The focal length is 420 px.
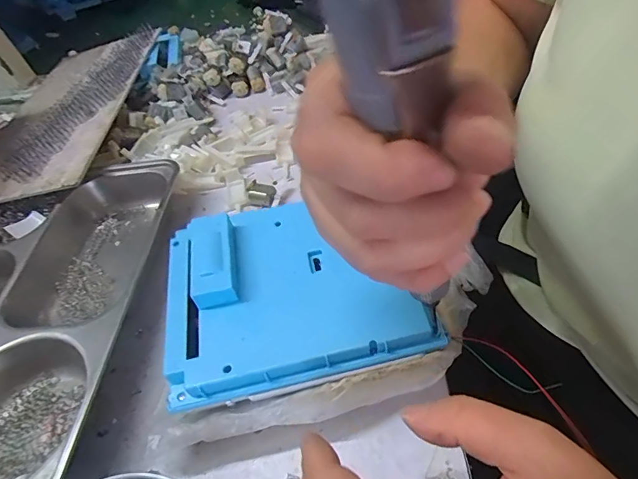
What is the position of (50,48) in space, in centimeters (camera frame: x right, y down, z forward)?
(-43.4, -31.2, 73.4)

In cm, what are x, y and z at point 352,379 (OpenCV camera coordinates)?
(2.0, 8.0, 24.0)

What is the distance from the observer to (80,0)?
0.754 meters

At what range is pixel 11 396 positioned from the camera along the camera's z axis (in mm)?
311

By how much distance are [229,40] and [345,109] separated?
1.592 feet

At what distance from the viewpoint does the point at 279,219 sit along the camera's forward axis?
0.299 m

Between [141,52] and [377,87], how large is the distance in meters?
0.518

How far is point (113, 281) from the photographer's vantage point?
37.3 centimetres

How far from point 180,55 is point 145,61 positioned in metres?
0.082

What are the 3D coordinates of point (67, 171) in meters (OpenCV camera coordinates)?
(-0.223, -0.061, 0.400)

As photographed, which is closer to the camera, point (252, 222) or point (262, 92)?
point (252, 222)

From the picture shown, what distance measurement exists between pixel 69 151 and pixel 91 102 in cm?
7.8

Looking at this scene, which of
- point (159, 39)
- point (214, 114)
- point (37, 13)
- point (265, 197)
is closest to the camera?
point (265, 197)

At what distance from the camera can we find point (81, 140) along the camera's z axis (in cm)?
43.2

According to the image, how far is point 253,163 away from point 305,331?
243 mm

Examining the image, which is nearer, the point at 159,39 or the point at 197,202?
the point at 197,202

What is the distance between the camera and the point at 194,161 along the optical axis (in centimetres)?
43.6

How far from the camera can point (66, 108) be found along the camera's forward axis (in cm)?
46.7

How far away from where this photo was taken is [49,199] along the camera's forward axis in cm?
40.4

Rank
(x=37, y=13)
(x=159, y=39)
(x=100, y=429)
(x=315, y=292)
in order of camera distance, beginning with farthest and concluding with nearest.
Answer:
(x=37, y=13) > (x=159, y=39) > (x=100, y=429) > (x=315, y=292)

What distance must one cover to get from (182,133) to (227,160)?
7.6cm

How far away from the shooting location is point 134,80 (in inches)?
19.81
